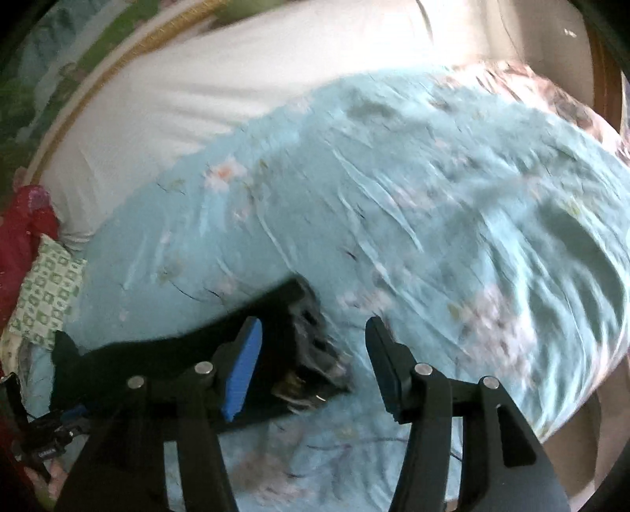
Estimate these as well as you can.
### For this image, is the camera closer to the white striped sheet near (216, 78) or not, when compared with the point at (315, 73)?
yes

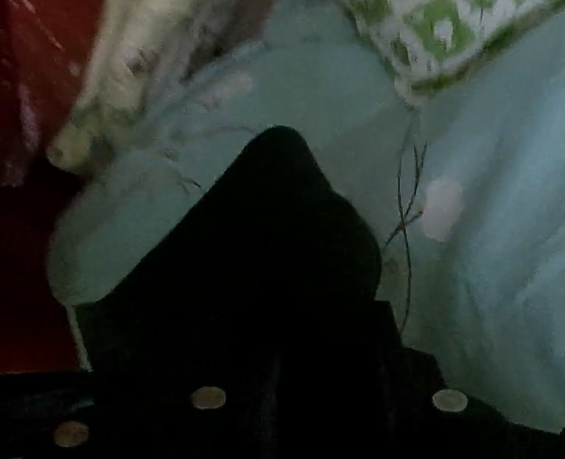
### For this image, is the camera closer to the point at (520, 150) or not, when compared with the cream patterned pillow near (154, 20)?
yes

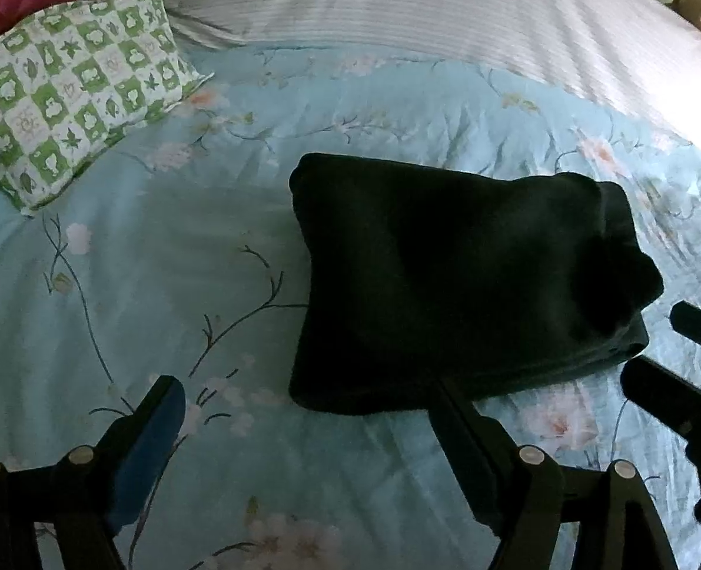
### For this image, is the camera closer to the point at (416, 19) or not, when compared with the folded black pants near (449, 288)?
no

